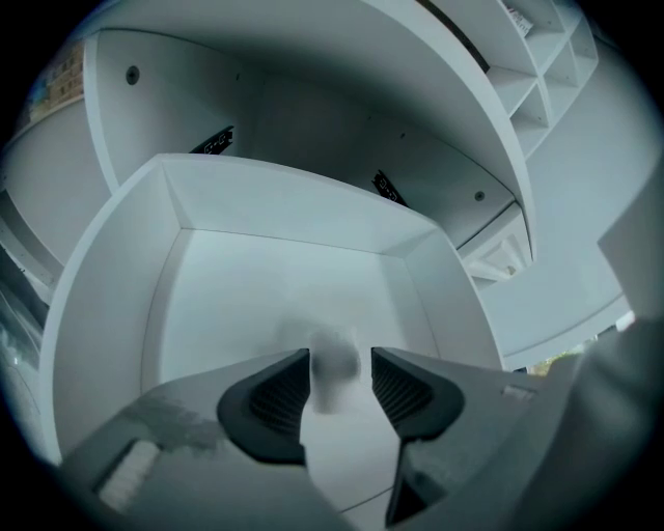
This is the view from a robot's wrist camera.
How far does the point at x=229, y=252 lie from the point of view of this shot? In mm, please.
139
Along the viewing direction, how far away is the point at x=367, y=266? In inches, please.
8.1
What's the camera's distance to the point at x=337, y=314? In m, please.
0.154
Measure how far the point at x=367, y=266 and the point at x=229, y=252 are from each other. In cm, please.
16.4
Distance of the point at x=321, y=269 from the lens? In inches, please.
6.9
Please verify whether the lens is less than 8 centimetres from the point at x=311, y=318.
no
